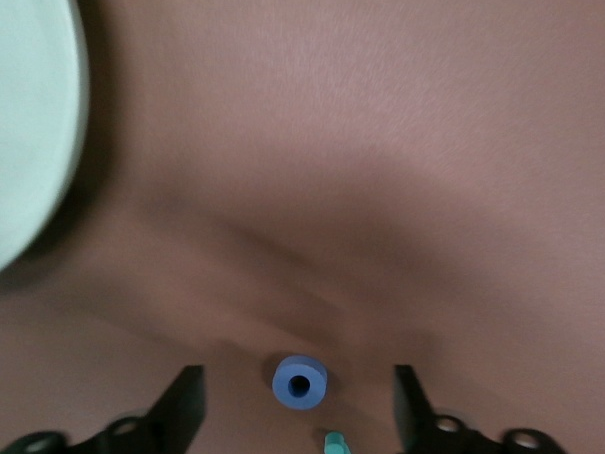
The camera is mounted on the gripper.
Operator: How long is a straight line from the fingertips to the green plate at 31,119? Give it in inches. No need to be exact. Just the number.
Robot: 6
